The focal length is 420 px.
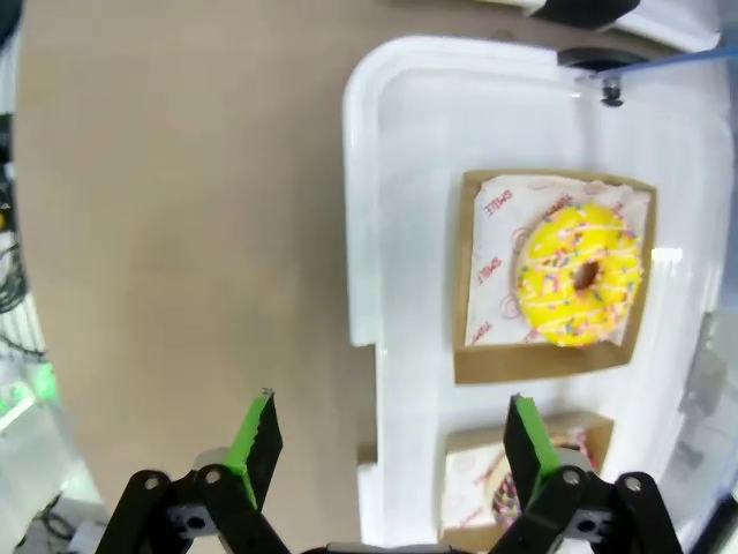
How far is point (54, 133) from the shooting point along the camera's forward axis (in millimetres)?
221

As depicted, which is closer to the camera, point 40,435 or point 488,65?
point 488,65

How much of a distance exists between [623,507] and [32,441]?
0.59 metres

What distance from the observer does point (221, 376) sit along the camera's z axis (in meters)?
0.28

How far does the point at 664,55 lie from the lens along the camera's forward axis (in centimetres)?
22.9

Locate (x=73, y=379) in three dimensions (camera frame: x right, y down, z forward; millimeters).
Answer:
(-247, 76, 274)

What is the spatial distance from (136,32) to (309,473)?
13.72 inches

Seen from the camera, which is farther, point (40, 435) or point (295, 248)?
point (40, 435)

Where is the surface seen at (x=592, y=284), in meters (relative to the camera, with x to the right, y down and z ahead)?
(0.145, -0.001, 0.254)

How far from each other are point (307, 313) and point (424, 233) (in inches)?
3.61

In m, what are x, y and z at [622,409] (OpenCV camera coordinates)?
(0.219, 0.109, 0.317)

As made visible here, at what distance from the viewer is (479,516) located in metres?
0.34

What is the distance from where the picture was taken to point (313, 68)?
22.9cm

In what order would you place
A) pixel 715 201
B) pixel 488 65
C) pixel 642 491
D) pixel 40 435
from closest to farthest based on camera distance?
pixel 642 491
pixel 488 65
pixel 715 201
pixel 40 435

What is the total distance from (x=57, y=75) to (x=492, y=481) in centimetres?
45.9

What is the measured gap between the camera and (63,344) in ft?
0.87

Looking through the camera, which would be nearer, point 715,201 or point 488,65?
point 488,65

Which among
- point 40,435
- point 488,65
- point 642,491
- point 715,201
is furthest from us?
point 40,435

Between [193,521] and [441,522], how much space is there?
30.2 cm

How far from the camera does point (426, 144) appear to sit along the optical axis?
0.793 feet

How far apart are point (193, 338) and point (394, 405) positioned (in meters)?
0.15

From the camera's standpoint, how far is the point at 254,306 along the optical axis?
26.8 centimetres

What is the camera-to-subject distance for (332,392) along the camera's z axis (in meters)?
0.29
